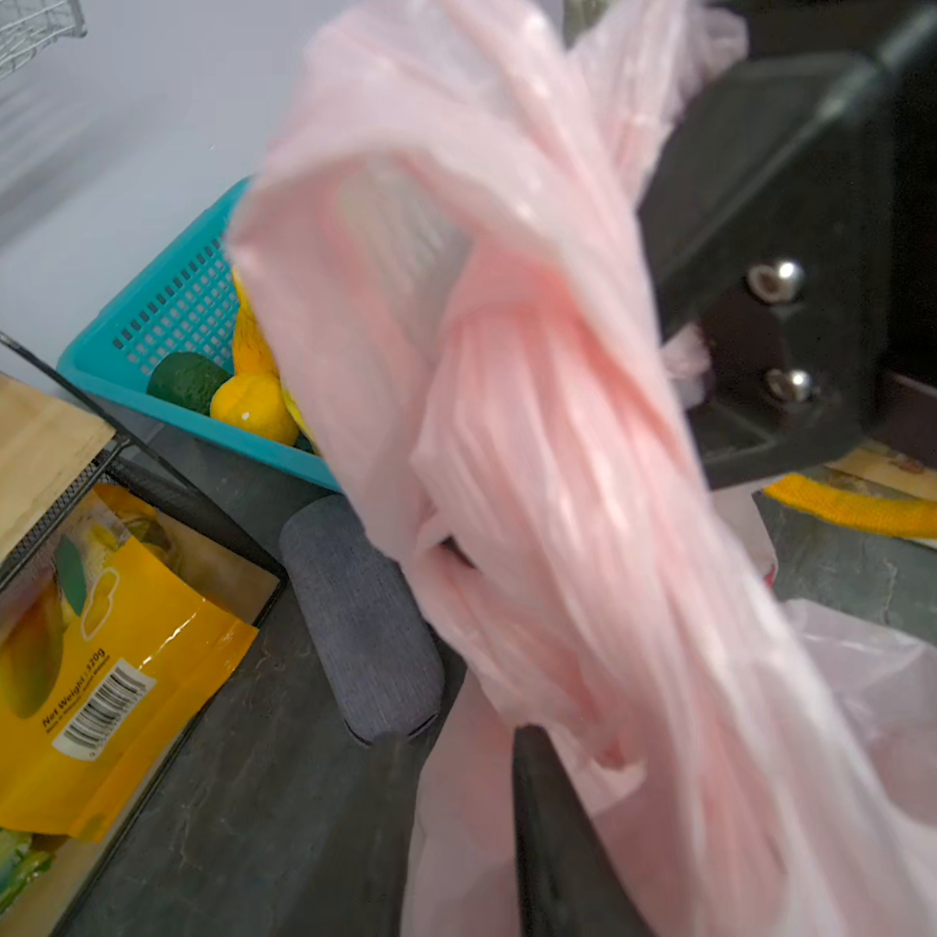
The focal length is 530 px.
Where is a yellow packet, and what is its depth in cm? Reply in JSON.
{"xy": [63, 749], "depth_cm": 25.9}
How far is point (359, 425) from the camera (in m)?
0.075
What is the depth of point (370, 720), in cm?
28.0
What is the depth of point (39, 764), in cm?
25.7
